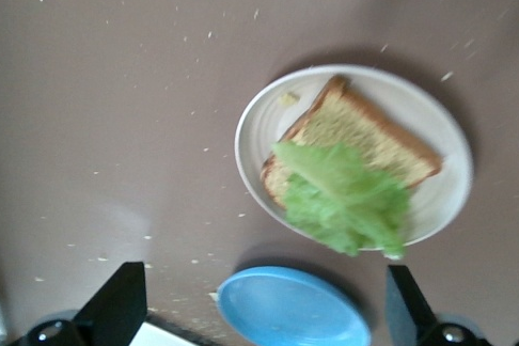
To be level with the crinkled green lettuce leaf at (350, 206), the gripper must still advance 0.194 m.
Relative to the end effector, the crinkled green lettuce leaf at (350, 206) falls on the right.
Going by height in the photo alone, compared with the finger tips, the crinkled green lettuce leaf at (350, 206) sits higher.
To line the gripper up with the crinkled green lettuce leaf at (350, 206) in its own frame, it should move 0.059 m right and 0.035 m down.
